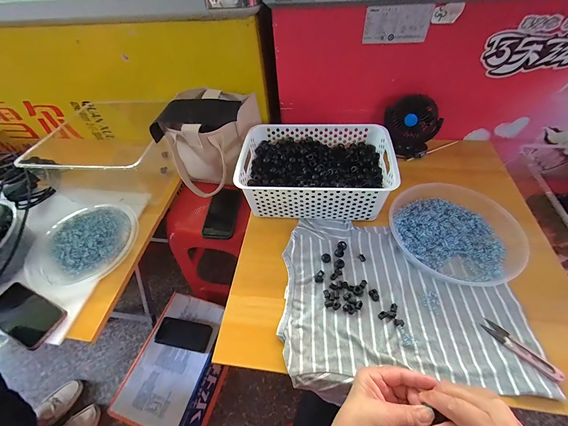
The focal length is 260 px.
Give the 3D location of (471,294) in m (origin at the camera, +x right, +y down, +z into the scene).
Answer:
(0.323, 0.140, 0.440)

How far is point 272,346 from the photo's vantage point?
0.421 metres

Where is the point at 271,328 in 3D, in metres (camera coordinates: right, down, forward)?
(-0.021, 0.197, 0.437)

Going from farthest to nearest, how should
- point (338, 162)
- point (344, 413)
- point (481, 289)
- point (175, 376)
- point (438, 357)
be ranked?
1. point (175, 376)
2. point (338, 162)
3. point (481, 289)
4. point (438, 357)
5. point (344, 413)

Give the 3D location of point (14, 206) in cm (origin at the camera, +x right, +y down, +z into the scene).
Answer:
(-63.2, -1.4, 60.1)

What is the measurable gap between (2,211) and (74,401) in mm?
682

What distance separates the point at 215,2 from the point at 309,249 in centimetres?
54.1

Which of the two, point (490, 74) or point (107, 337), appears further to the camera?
point (107, 337)

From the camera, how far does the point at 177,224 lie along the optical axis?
70.1 centimetres

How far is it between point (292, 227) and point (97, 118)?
743mm

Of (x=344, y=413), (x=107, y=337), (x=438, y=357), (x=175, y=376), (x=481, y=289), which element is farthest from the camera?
(x=107, y=337)

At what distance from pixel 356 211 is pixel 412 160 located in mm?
266

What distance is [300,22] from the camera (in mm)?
561

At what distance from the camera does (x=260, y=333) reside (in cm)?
43.4

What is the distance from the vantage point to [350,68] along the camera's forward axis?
1.987ft

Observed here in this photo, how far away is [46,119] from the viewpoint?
2.827ft

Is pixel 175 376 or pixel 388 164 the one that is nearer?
pixel 388 164

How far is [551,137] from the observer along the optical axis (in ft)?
2.173

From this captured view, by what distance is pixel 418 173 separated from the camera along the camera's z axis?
2.193 feet

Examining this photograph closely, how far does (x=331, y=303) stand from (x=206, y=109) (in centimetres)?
49.8

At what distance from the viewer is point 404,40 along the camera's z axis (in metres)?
0.538

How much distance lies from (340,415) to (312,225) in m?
0.329

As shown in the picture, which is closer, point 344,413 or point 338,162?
point 344,413
